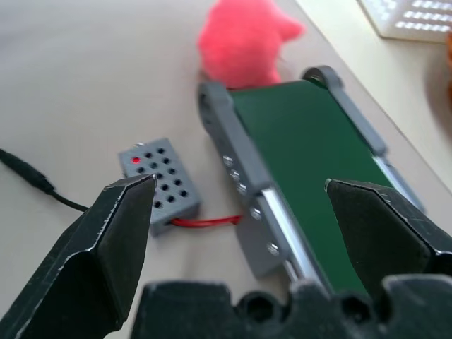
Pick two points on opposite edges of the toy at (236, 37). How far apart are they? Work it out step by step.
True span ≈ 8.0 cm
Endpoints: (206, 23), (277, 57)
Span in the image = √((277 - 206)² + (57 - 23)²) = 79 px
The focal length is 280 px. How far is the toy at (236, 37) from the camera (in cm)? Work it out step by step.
Distance = focal length · true span / span in the image = 280 · 8.0 / 79 = 28.4 cm
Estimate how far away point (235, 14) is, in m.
0.269
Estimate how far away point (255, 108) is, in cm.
20.0
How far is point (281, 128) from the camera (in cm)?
19.4
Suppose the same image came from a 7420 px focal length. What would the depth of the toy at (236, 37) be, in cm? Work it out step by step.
Distance = focal length · true span / span in the image = 7420 · 8.0 / 79 = 751.4 cm
